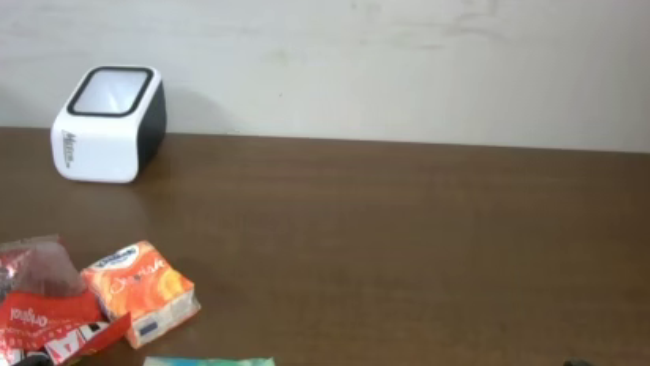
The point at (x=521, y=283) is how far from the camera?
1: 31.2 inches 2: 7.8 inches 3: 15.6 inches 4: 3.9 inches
3

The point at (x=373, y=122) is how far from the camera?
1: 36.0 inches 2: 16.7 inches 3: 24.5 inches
3

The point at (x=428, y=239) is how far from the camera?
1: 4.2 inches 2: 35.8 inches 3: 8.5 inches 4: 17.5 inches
4

